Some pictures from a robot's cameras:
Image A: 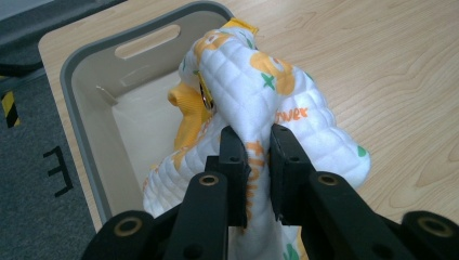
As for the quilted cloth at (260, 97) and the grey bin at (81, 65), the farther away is the grey bin.
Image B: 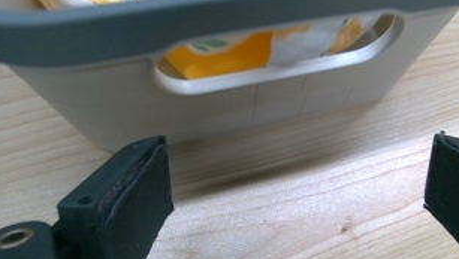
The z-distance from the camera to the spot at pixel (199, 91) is 11.6 cm.
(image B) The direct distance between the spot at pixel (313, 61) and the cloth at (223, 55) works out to 3.4 cm.
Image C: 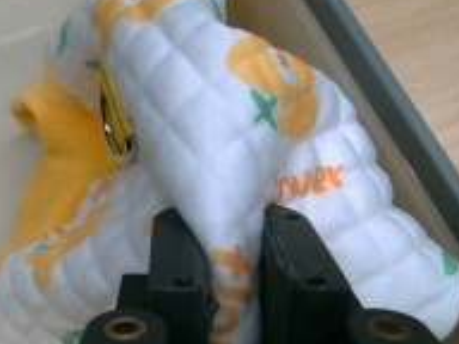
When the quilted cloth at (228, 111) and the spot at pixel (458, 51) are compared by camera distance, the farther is the spot at pixel (458, 51).
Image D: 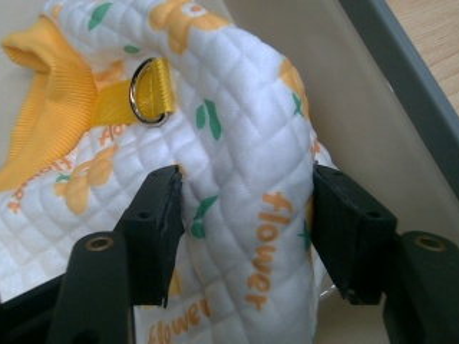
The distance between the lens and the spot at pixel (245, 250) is 8.4 cm.
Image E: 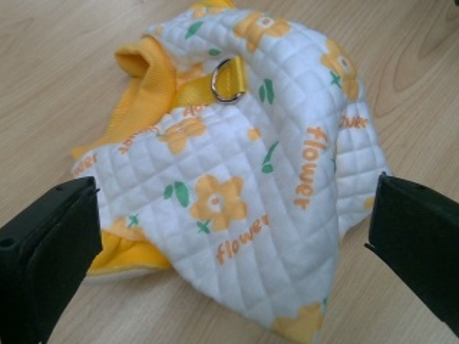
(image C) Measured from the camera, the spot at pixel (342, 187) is 12.9 cm away.
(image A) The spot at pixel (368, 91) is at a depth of 32.2 cm.
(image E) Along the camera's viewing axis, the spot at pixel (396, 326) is 16.9 cm out.
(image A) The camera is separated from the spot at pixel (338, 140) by 12.2 cm.
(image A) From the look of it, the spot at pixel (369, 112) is 31.1 cm from the camera.
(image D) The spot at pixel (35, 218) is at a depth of 11.4 cm.
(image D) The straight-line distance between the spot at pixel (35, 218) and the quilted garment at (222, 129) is 8.1 cm.
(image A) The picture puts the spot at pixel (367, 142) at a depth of 29.6 cm.
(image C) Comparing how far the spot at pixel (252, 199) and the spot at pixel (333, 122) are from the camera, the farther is the spot at pixel (333, 122).
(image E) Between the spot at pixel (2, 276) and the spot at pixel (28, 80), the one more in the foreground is the spot at pixel (2, 276).
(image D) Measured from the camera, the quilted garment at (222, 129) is 9.2 cm away.
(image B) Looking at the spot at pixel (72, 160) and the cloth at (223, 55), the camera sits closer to the cloth at (223, 55).
